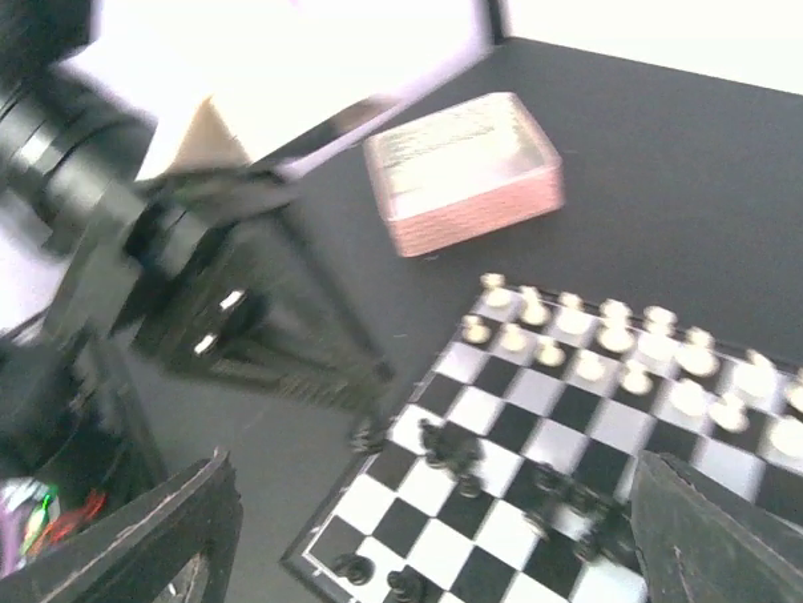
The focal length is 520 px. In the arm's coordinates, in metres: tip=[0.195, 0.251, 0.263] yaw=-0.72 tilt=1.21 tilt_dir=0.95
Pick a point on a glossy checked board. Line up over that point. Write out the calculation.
Glossy checked board: pixel (400, 514)
Going straight down, the gripper lands: below the picture
Gap right in the picture ≈ -0.084 m
Gap up in the picture ≈ 0.088 m
Picture right, in the arm's axes = (cos(yaw), sin(yaw)) = (cos(-0.72), sin(-0.72)) = (0.752, -0.659)
Picture up, in the arm's axes = (-sin(yaw), cos(yaw)) = (0.659, 0.752)
Move = gap right × picture right + gap up × picture up = -0.084 × (0.752, -0.659) + 0.088 × (0.659, 0.752) = (-0.005, 0.122) m
Goal = tip + move = (0.195, 0.251) + (-0.005, 0.122) = (0.190, 0.373) m
Length of the move = √((-0.005)² + 0.122²) = 0.122 m
Lined up before moving (within 0.02 m)? 0.122 ≥ 0.02, so no
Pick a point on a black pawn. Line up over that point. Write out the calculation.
Black pawn: pixel (355, 567)
Going straight down, the gripper lands: below the picture
Gap right in the picture ≈ -0.111 m
Gap up in the picture ≈ 0.055 m
Picture right, in the arm's axes = (cos(yaw), sin(yaw)) = (cos(-0.72), sin(-0.72)) = (0.752, -0.659)
Picture up, in the arm's axes = (-sin(yaw), cos(yaw)) = (0.659, 0.752)
Move = gap right × picture right + gap up × picture up = -0.111 × (0.752, -0.659) + 0.055 × (0.659, 0.752) = (-0.047, 0.115) m
Goal = tip + move = (0.195, 0.251) + (-0.047, 0.115) = (0.148, 0.366) m
Length of the move = √((-0.047)² + 0.115²) = 0.124 m
Lined up before moving (within 0.02 m)? 0.124 ≥ 0.02, so no
